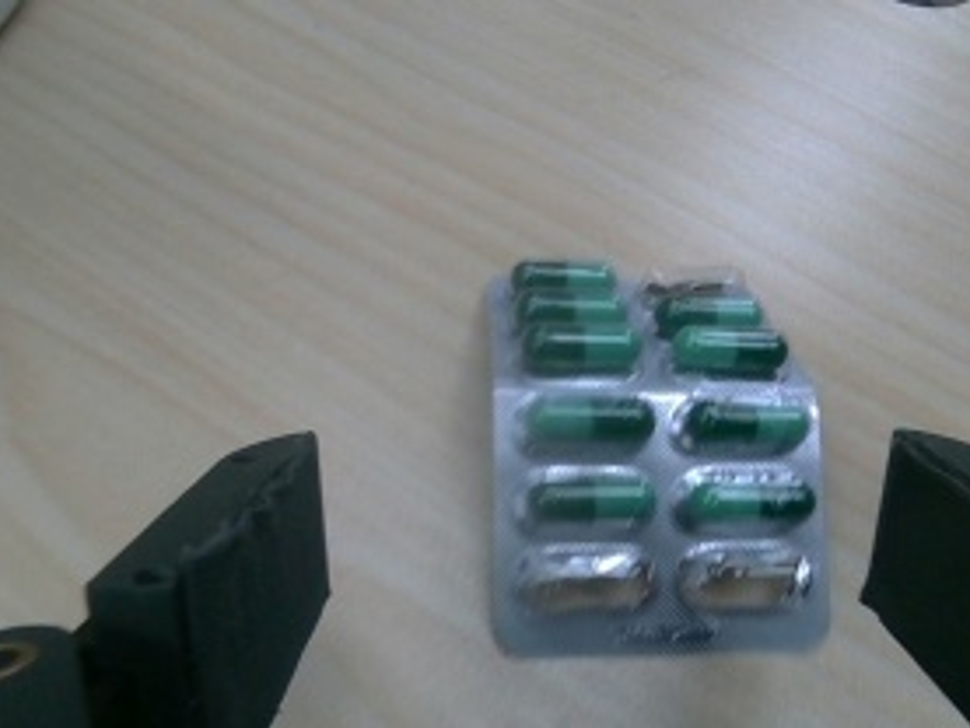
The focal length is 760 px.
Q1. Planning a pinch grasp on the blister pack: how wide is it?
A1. That'd be about 0.058m.

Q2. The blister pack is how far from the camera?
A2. 0.130m or so.

